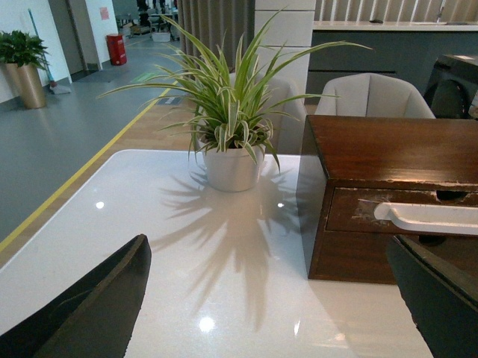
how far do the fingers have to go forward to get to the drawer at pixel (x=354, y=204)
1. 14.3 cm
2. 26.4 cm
2. 26.4 cm
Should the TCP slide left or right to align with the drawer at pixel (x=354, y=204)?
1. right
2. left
1. right
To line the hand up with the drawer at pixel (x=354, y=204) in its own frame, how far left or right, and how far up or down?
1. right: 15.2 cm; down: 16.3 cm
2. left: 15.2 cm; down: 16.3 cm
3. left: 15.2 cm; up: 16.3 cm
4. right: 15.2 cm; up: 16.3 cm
1. right: 15.2 cm; down: 16.3 cm
